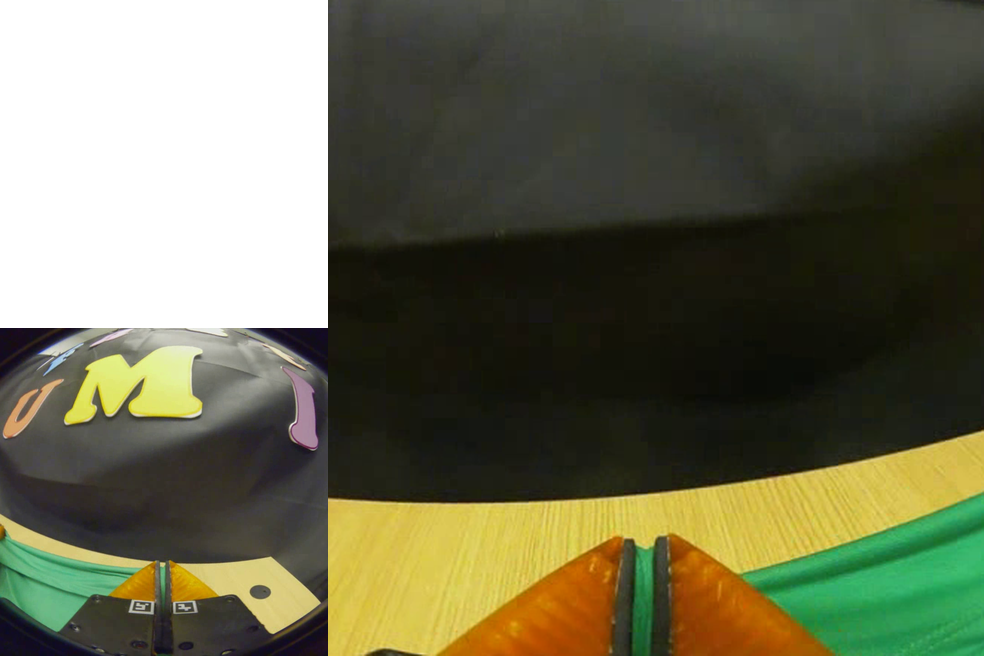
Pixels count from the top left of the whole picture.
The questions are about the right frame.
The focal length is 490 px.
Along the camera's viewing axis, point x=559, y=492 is 29.6 cm out.
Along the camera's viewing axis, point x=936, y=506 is 21.8 cm out.
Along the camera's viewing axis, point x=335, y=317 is 24.8 cm out.
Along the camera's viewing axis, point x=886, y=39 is 20.7 cm out.
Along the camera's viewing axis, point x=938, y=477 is 24.1 cm out.
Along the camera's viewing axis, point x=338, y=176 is 20.6 cm out.
